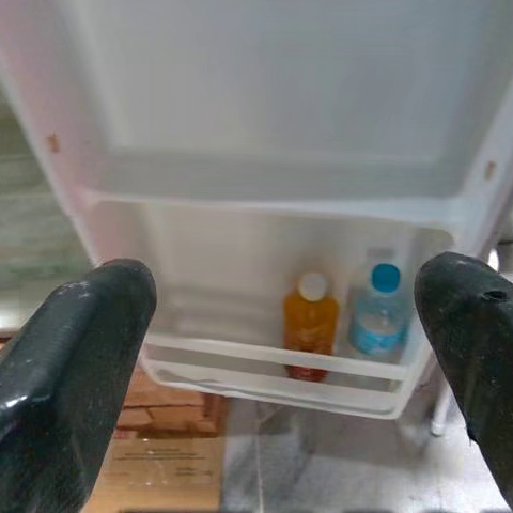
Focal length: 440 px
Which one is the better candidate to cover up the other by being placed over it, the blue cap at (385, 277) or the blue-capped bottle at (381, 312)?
The blue-capped bottle

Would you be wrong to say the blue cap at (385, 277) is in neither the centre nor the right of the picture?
Yes

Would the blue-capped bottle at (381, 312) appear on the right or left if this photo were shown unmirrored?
Right

